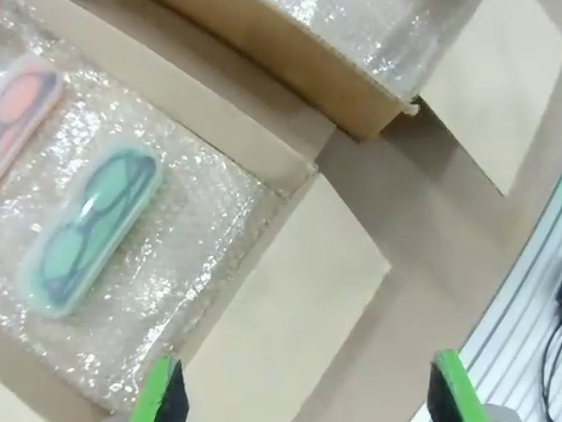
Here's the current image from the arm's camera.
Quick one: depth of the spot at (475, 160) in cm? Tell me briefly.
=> Somewhere near 33 cm.
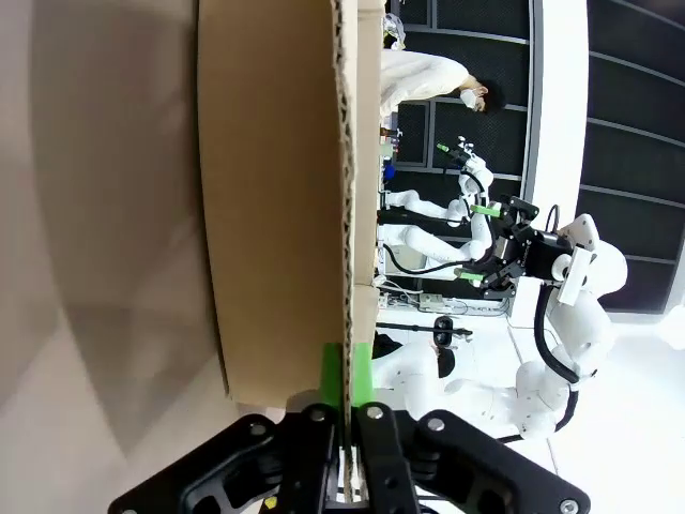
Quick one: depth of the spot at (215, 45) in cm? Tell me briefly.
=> Somewhere near 18 cm.
